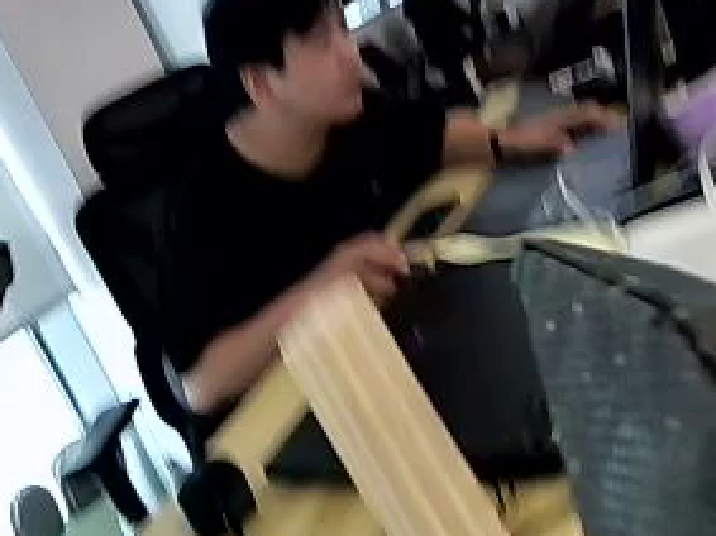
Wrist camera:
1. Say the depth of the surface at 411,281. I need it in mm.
813 mm
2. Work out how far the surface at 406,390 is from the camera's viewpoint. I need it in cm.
22.0 cm
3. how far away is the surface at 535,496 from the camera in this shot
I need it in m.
0.474 m
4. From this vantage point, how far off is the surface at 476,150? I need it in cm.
109.7 cm
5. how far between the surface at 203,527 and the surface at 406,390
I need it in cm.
39.8 cm
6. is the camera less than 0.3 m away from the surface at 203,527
No
